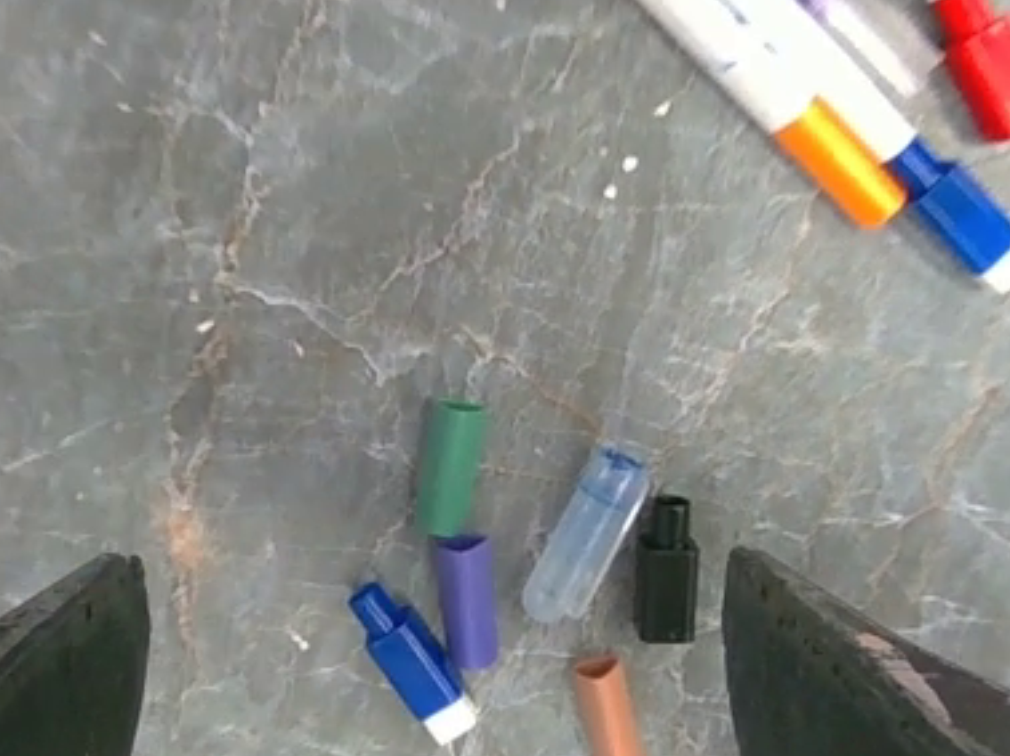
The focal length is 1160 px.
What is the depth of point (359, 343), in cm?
26.5
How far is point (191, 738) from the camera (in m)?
0.29
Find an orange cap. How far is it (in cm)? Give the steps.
Position in the image: (816, 137)
Opposite edges: (798, 120), (892, 215)
Size in the image = sqrt((892 - 798)**2 + (215 - 120)**2) = 134 px
Real size ~ 2.9 cm
Distance from the camera = focal length * real size / size in the image = 1160 * 2.9 / 134 = 25.1 cm
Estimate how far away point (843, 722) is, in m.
0.10
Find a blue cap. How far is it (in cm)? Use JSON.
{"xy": [965, 217], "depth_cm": 24.5}
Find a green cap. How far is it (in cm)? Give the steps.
Position in the image: (463, 418)
Opposite edges: (435, 536), (461, 403)
Size in the image = sqrt((461 - 435)**2 + (536 - 403)**2) = 136 px
Real size ~ 3.2 cm
Distance from the camera = focal length * real size / size in the image = 1160 * 3.2 / 136 = 27.3 cm
